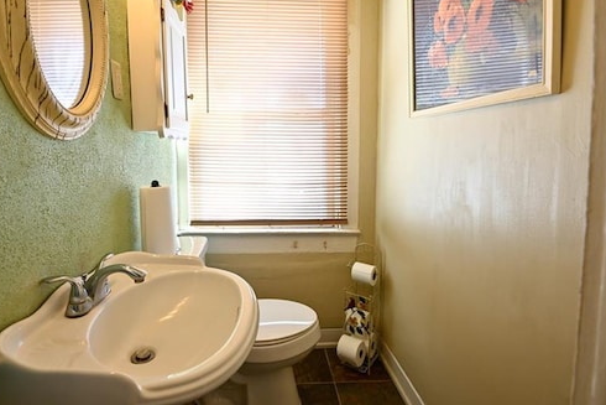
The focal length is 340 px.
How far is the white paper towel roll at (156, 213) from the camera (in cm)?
133.2
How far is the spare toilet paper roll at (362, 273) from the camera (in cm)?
188.7
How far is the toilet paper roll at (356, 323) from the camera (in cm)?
190.2
